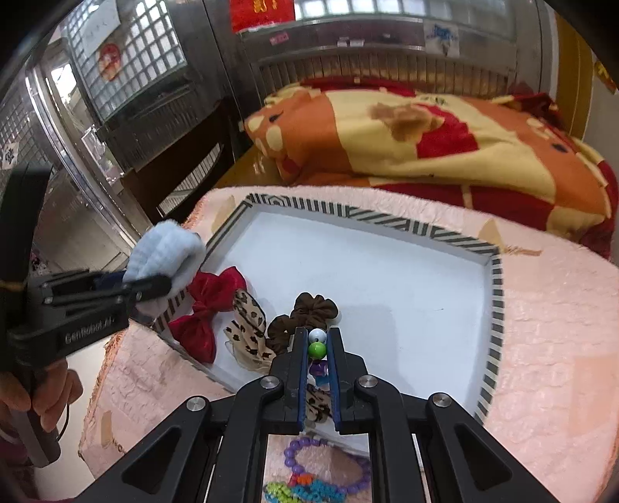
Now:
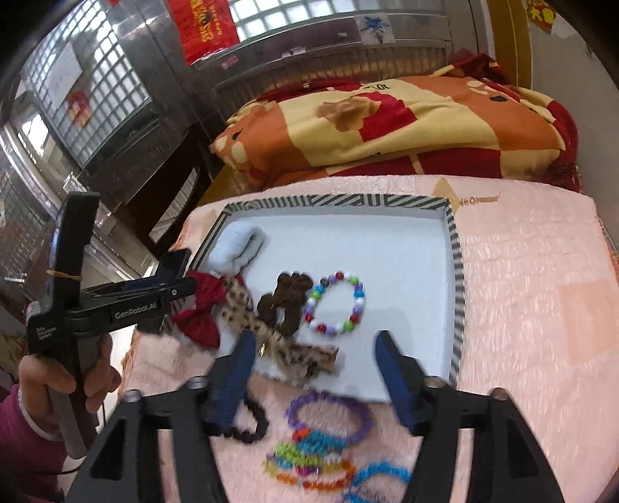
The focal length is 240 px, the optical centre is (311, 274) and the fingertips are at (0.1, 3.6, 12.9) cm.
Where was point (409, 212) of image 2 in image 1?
[453, 250]
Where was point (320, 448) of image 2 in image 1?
[317, 497]
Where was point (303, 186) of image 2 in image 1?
[341, 192]
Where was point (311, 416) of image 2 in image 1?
[309, 459]
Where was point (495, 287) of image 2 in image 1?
[522, 351]
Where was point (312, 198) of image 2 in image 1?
[351, 210]
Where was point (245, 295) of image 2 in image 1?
[258, 315]
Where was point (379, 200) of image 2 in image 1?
[425, 230]
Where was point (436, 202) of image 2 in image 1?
[484, 247]
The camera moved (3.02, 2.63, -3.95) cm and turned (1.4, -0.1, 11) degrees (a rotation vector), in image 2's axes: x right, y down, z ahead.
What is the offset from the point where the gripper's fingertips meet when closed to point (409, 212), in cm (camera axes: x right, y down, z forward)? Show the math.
Match in image 1: (453, 250)
Lens distortion: too large to triangulate
Depth ~ 27.6 cm
Right of the camera ~ 12.3 cm
Down from the camera ~ -7.7 cm
Offset = (right, down, depth) - fingertips = (12.3, -7.7, 27.6) - (0.1, 3.6, 12.9) = (12.2, -11.3, 14.7) cm
Would the fingertips close on that exact spot? no
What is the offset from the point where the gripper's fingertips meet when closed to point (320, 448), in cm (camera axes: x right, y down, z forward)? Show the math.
Match in image 1: (317, 497)
Lens distortion: too large to triangulate
Depth ~ 16.5 cm
Right of the camera ~ 0.7 cm
Down from the camera ~ 14.9 cm
Offset = (right, down, depth) - fingertips = (0.7, 14.9, 16.5) - (0.1, 3.6, 12.9) = (0.6, 11.3, 3.6) cm
Would the fingertips close on that exact spot? no
